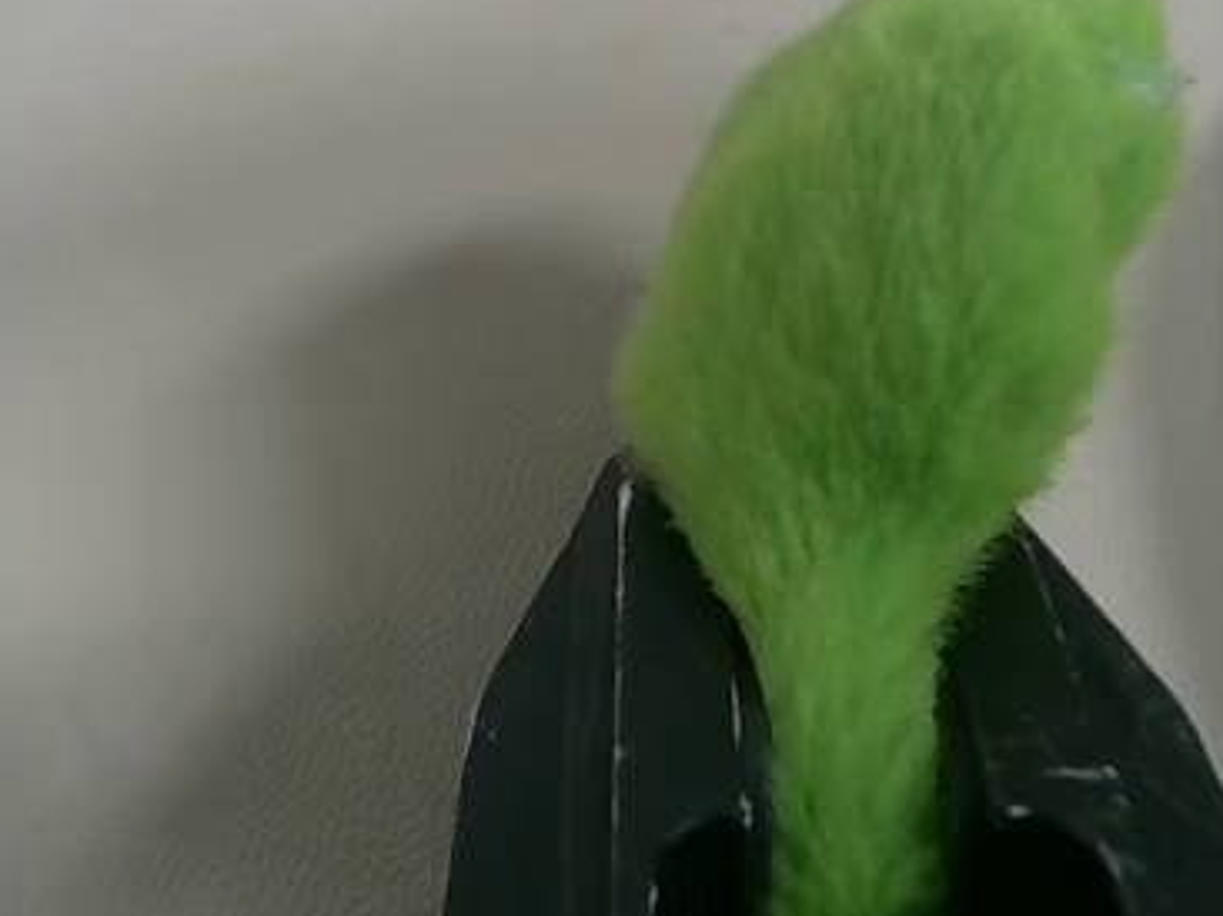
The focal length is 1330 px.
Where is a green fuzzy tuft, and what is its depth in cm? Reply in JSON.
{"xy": [870, 342], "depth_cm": 6.7}
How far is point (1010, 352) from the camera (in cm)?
6.7
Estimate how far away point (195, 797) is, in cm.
9.5
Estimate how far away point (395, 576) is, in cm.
10.4
